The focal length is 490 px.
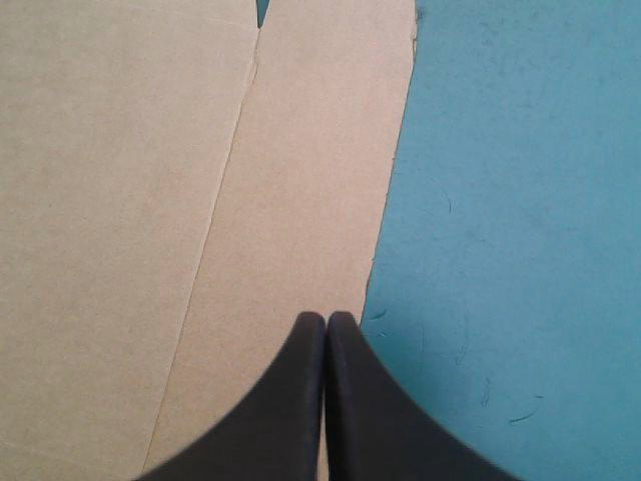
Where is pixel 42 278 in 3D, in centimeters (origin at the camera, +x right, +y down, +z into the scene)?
(-16.5, 3.6, 29.7)

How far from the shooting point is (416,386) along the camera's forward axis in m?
0.261

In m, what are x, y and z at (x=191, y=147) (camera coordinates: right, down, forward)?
(-0.079, -0.043, 0.306)

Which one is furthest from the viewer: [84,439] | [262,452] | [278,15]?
[278,15]

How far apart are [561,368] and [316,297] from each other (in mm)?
131

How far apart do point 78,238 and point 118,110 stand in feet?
0.276

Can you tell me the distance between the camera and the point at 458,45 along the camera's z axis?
30.0 centimetres

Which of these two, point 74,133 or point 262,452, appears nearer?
point 262,452

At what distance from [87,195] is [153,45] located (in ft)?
0.348

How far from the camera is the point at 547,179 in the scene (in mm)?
276

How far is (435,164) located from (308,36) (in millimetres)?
115

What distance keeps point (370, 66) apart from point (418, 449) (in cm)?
26.8

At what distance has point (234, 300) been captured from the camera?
28.2cm

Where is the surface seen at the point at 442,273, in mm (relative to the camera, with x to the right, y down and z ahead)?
(67, 31, 272)

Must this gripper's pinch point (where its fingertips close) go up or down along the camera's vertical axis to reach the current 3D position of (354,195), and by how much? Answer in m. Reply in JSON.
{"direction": "up", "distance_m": 0.045}

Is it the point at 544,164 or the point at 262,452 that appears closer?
the point at 262,452

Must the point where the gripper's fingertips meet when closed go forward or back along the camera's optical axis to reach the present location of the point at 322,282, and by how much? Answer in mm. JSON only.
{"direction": "forward", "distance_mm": 157}

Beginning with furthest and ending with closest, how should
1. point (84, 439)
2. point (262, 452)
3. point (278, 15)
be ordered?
point (278, 15) → point (84, 439) → point (262, 452)

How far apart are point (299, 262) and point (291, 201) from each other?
0.036 meters

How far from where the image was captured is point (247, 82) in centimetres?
31.2

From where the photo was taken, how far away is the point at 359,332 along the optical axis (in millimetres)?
105

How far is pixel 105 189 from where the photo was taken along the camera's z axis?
12.02 inches

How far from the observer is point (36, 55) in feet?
1.085

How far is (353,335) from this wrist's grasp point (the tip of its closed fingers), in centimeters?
1.9

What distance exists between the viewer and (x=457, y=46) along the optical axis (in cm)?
30.0

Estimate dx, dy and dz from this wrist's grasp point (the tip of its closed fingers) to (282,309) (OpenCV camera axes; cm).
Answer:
(-2.2, 2.0, 15.6)
